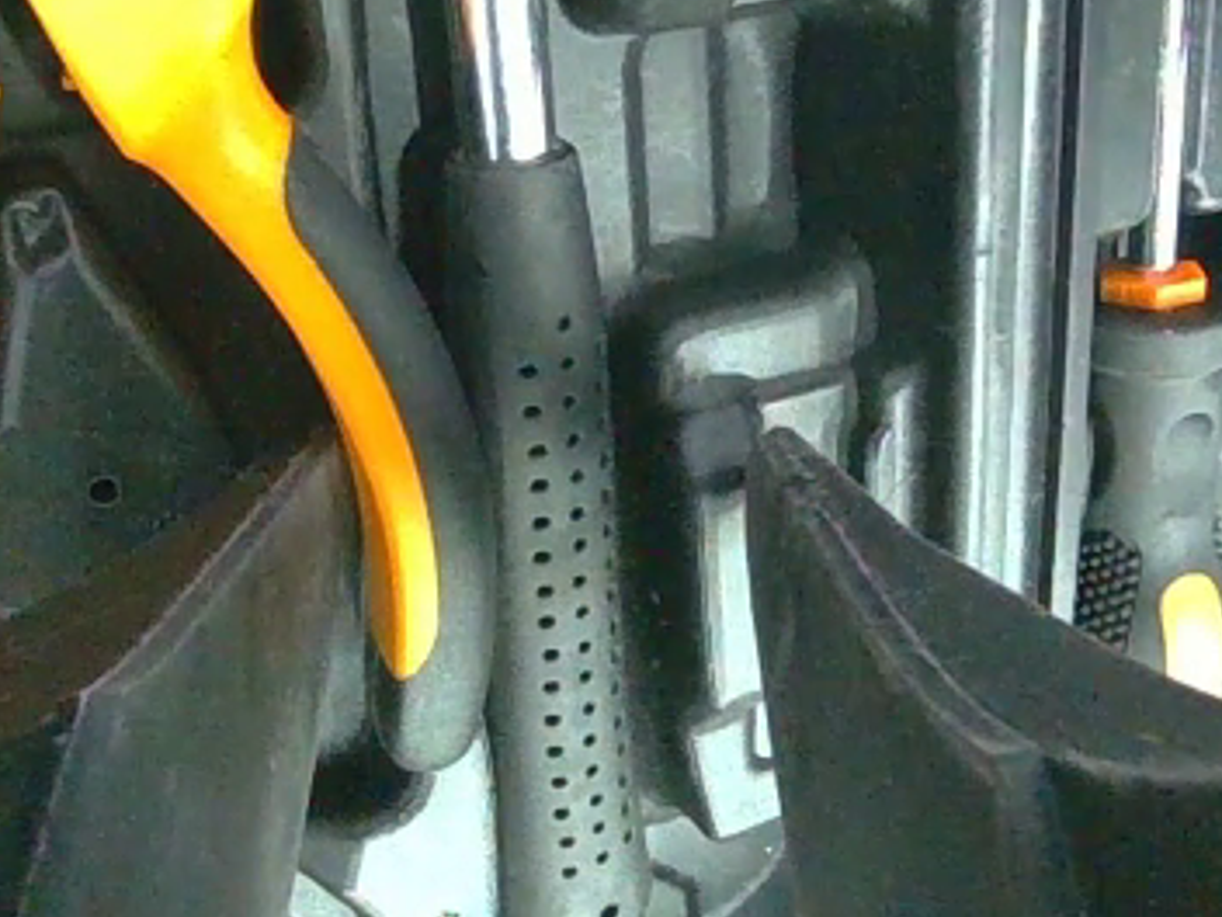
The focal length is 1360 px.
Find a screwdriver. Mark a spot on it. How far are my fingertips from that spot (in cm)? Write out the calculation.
Where the fingertips would meet: at (541, 458), depth ≈ 14.9 cm
Screwdriver: at (522, 307), depth ≈ 13.9 cm
Ahead = object depth − fingertip depth = 13.9 − 14.9 = -1.0 cm
Right of the fingertips ≈ -0.2 cm
Down from the fingertips ≈ -1.7 cm
Straight-line distance = √(ahead² + right² + down²) = √((-1.0)² + (-0.2)² + (-1.7)²) = 2.0 cm
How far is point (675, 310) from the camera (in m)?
0.155
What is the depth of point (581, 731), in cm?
15.8
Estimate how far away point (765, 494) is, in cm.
13.7
